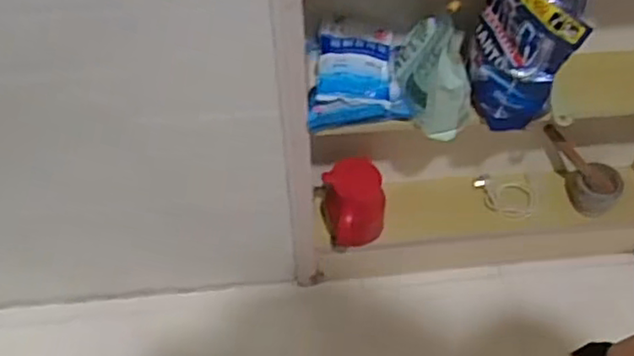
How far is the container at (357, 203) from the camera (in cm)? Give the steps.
Edge pixels: (353, 157), (353, 248)
True span ≈ 17.5 cm
Apparent span = 248 - 157 = 91 px
Focal length ≈ 670 px
Distance = focal length * true span / apparent span = 670 * 17.5 / 91 = 128.8 cm
